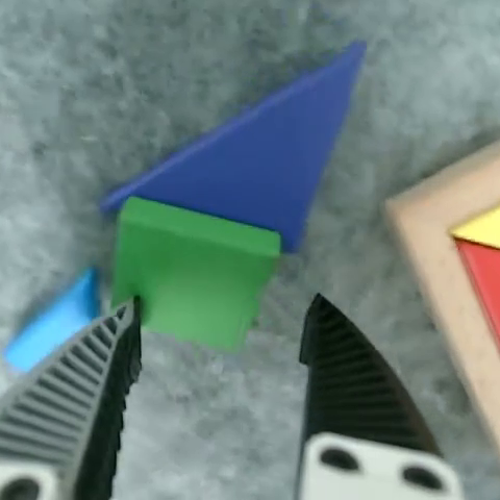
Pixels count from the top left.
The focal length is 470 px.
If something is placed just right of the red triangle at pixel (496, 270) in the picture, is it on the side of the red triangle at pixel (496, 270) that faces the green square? no
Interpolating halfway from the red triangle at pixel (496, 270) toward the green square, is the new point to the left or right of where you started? left
